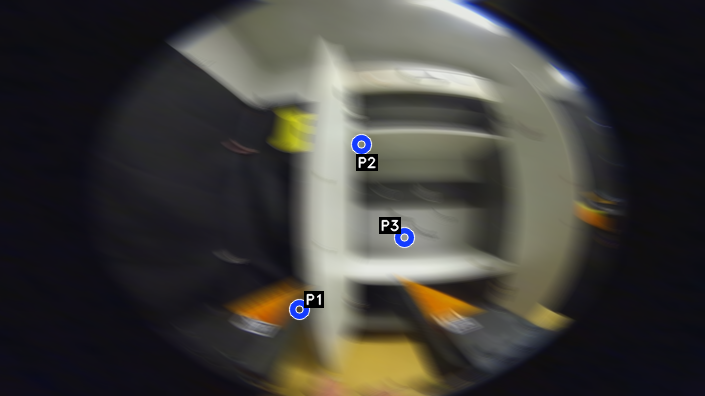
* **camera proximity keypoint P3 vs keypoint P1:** Keypoint P1
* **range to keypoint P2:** 57.8 cm
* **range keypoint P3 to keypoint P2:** 43.8 cm
